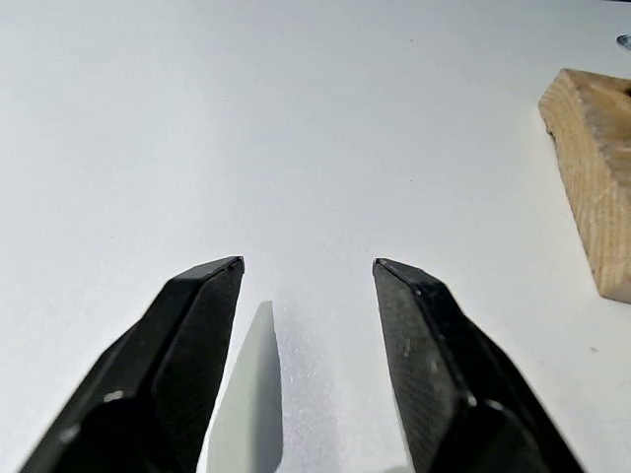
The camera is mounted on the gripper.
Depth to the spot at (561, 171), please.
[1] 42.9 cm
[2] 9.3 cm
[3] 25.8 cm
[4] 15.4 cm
4
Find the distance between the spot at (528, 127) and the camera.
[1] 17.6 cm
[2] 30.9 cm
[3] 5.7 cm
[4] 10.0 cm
1
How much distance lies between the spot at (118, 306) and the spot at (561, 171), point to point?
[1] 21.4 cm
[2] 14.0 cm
1
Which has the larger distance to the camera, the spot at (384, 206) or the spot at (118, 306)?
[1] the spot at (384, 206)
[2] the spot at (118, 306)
1
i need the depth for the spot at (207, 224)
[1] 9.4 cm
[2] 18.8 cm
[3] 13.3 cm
3
